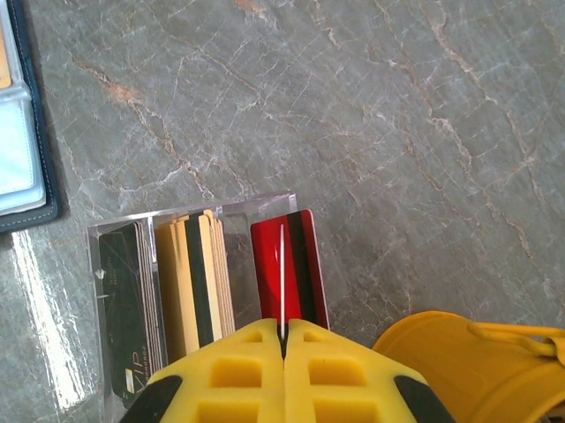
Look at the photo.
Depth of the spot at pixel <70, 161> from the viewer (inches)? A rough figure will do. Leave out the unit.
8

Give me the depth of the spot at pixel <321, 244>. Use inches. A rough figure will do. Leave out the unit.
8

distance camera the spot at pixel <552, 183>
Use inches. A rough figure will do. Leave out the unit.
9

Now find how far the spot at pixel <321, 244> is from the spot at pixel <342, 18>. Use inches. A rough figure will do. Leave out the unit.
6

